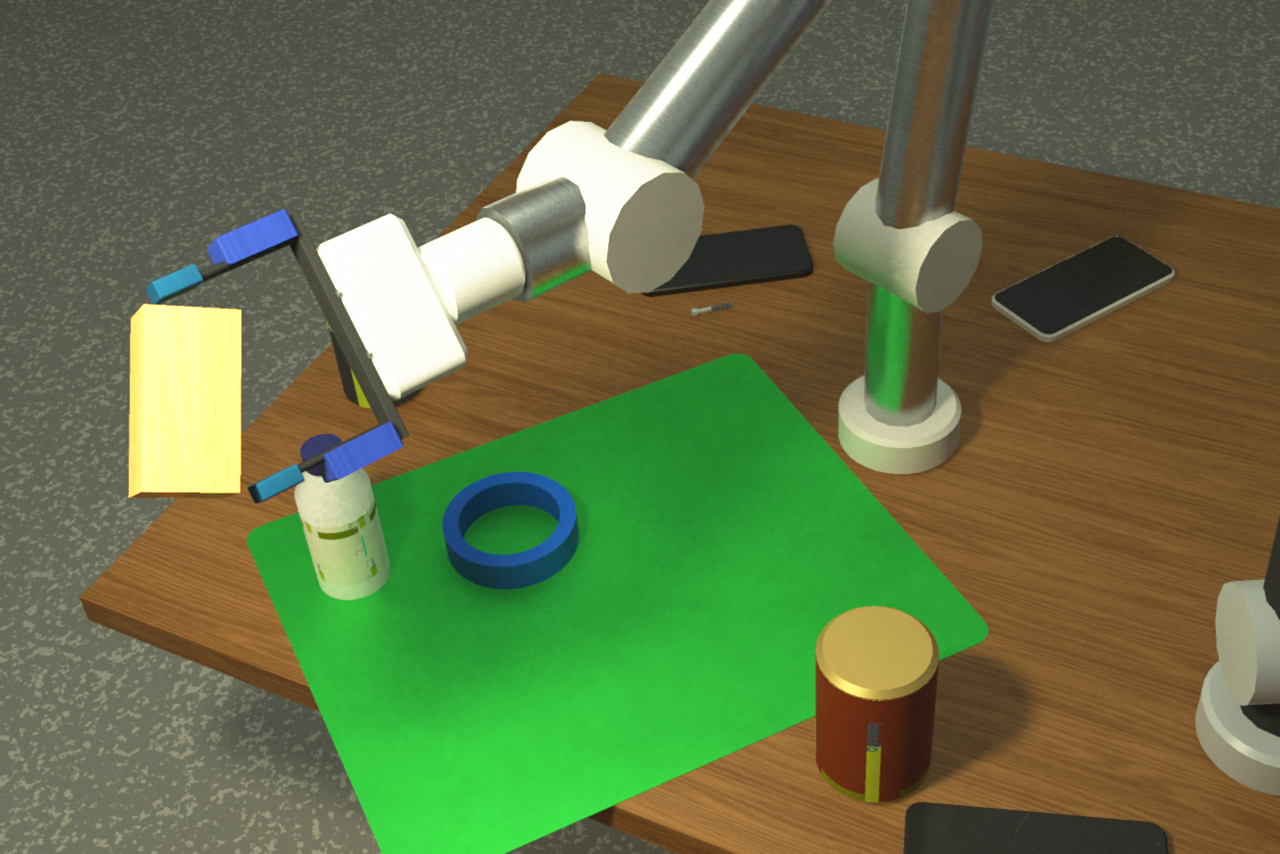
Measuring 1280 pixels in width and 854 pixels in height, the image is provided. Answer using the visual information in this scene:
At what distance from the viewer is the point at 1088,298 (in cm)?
140.5

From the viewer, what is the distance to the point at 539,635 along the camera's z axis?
1.17 m

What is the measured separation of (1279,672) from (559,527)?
1.654ft

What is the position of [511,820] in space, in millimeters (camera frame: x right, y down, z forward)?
(-82, 251, 1056)

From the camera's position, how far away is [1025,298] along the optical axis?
1.41 meters

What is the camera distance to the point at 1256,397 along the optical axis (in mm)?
1310

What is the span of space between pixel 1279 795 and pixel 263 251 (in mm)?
693

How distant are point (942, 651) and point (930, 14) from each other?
42.5 cm

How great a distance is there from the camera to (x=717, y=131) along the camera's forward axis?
0.91 meters

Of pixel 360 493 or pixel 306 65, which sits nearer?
pixel 360 493

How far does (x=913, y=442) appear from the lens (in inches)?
49.13

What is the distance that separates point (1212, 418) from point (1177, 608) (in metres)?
0.21

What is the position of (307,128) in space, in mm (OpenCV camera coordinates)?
(-584, -525, 2915)

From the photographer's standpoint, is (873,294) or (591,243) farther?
(873,294)

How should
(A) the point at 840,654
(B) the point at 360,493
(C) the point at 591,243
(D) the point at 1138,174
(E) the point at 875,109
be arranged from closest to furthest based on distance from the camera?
(C) the point at 591,243, (A) the point at 840,654, (B) the point at 360,493, (D) the point at 1138,174, (E) the point at 875,109

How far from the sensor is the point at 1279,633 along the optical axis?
968mm

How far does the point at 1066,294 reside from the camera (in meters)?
1.41
